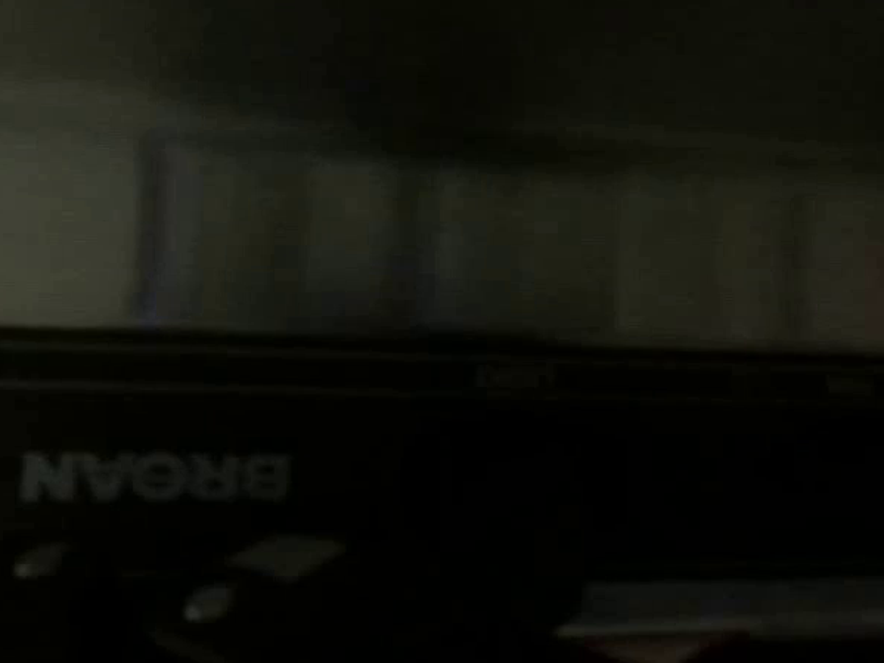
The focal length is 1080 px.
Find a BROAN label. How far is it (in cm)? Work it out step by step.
Pixel: (67, 474)
Edge pixels: (21, 476), (289, 476)
Span in pixels = 289 - 21 = 268 px
Actual span ≈ 2.9 cm
Distance from the camera = focal length · actual span / span in pixels = 1080 · 2.9 / 268 = 11.7 cm
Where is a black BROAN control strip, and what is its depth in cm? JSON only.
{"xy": [762, 467], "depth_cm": 14.3}
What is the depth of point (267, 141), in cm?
13.2
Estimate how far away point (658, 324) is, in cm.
14.1
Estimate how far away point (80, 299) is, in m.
0.126
